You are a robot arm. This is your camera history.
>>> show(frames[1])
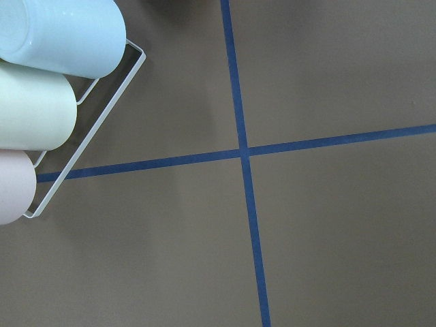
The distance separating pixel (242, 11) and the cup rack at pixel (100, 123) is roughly 20.9 cm.
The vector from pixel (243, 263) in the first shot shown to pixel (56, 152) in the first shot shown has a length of 24.8 cm.
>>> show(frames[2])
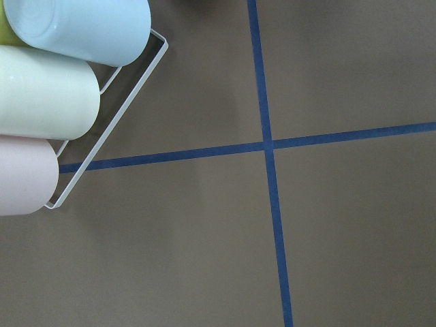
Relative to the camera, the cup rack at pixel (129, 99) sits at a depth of 34.9 cm.
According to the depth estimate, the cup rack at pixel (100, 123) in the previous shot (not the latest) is 36.0 cm from the camera.
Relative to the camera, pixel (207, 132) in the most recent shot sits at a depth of 35.6 cm.
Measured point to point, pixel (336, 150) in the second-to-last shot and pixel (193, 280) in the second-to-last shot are 22.4 cm apart.
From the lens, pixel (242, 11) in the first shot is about 36.8 cm away.
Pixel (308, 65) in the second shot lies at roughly 35.3 cm from the camera.
